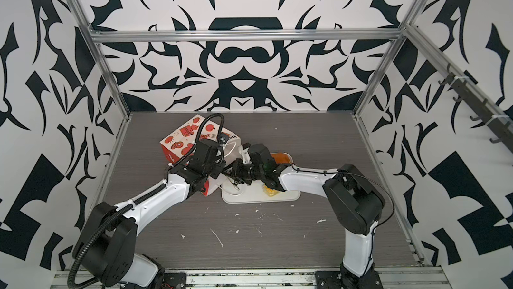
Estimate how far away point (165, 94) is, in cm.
119.9
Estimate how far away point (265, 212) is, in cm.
90.4
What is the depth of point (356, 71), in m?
1.100
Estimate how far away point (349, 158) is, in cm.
105.8
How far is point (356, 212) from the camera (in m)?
0.505
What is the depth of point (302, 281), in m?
0.767
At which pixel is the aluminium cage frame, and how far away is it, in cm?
(400, 33), 93.4 cm
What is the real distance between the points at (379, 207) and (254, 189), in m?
0.484
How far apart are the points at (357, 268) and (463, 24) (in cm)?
75.7
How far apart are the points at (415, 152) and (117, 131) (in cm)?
128.9
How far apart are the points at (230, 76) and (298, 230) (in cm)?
70.2
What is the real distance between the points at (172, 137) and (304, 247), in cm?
63.4
